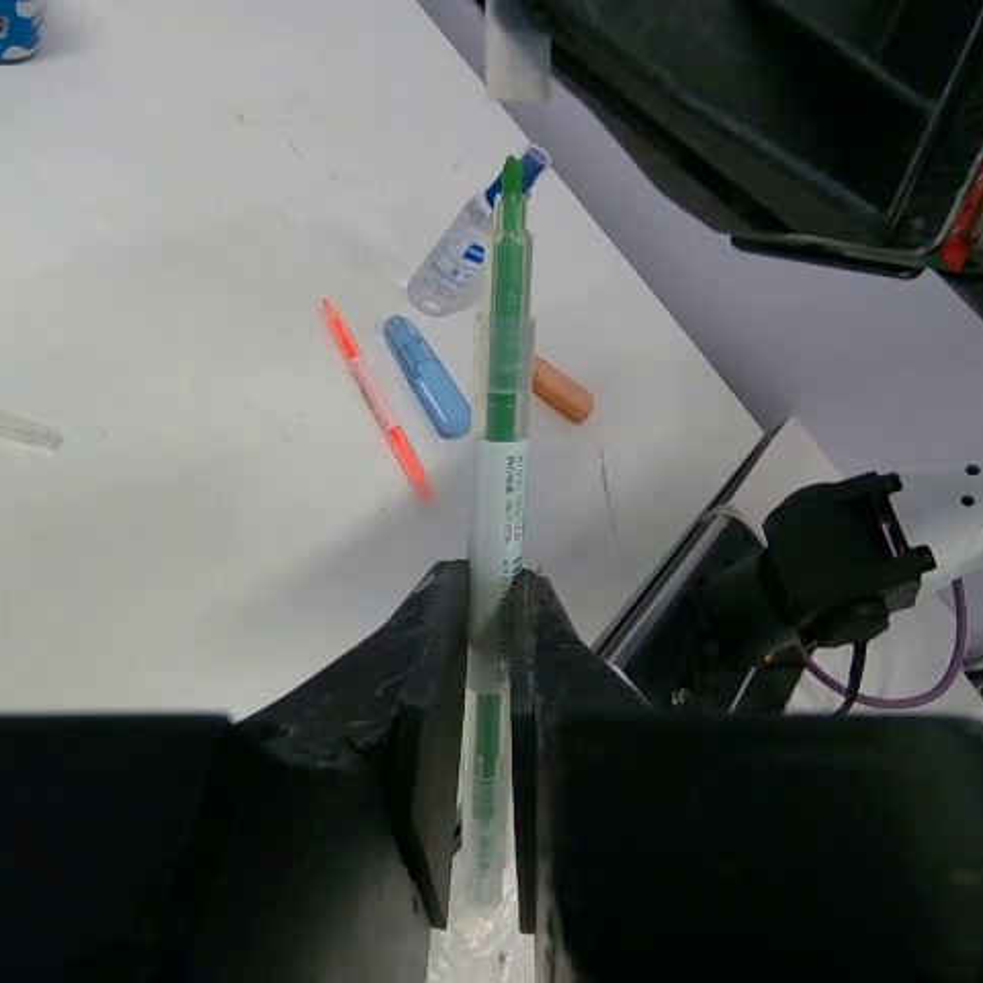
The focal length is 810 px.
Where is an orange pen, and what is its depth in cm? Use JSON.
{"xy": [375, 398], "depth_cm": 46.3}
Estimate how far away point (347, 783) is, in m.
0.045
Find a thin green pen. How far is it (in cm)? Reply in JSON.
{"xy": [506, 390], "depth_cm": 13.2}
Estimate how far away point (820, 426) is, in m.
0.747
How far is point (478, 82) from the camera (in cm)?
72.2
